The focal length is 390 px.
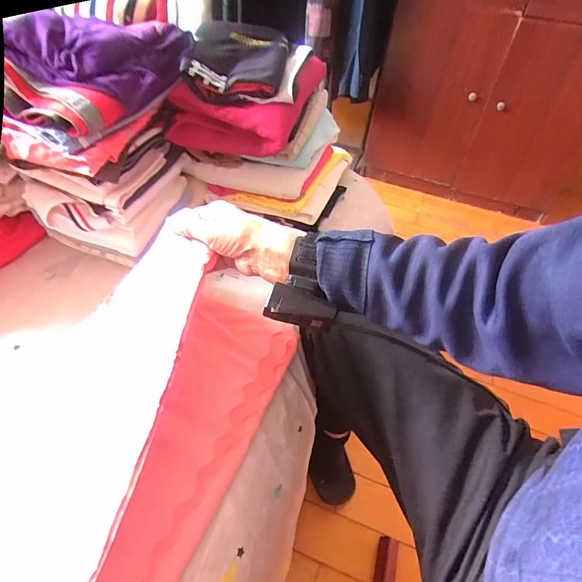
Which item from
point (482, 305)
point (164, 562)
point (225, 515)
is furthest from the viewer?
point (225, 515)

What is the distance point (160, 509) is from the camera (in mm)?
406

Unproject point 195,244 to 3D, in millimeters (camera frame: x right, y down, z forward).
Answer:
(-110, -54, 450)

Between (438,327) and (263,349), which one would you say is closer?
(438,327)

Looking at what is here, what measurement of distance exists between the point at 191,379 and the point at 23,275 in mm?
355

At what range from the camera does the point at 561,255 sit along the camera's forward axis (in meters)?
0.272

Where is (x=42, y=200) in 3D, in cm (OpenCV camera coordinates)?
(-37.7, -13.7, 59.0)

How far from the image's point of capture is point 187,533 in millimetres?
403

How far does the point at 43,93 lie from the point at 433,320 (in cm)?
56.6

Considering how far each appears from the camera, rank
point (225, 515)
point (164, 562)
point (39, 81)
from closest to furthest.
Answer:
point (164, 562) → point (225, 515) → point (39, 81)

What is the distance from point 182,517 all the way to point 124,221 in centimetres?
42.1

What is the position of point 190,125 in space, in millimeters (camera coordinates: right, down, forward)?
(-167, -274, 643)

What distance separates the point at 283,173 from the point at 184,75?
219 mm

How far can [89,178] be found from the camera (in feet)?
1.788

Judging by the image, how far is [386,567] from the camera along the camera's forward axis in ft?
2.369

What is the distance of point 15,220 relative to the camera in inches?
26.14

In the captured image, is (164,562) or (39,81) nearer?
(164,562)

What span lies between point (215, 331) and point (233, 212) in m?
0.201

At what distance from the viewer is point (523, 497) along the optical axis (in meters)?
0.369

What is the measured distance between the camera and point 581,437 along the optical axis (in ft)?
0.898

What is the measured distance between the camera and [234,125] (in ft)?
2.034

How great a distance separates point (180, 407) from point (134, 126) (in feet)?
1.398

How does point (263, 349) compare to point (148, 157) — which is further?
point (148, 157)
